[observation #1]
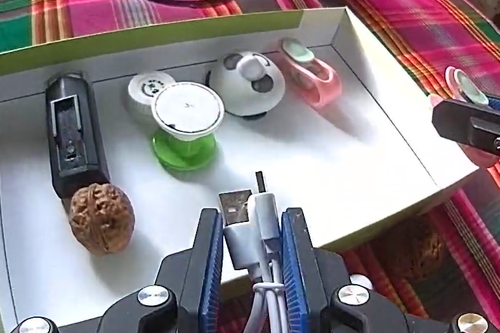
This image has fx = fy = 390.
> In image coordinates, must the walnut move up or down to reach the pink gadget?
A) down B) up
B) up
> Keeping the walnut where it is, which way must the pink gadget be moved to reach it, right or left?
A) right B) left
B) left
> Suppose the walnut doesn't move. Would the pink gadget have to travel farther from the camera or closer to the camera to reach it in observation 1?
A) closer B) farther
A) closer
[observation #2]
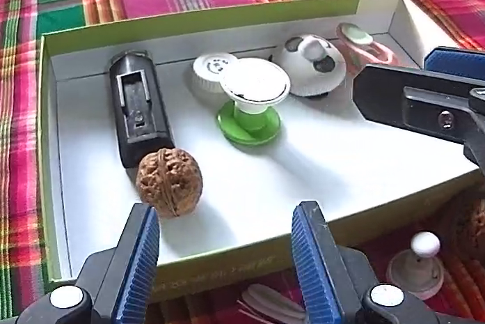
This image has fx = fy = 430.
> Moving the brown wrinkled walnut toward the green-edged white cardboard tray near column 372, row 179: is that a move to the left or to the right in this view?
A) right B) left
A) right
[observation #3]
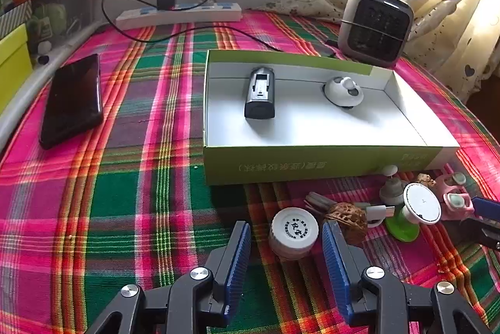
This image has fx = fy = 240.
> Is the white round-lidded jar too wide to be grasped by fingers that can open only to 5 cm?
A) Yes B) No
B) No
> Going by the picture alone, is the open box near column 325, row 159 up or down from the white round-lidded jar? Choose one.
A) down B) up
B) up
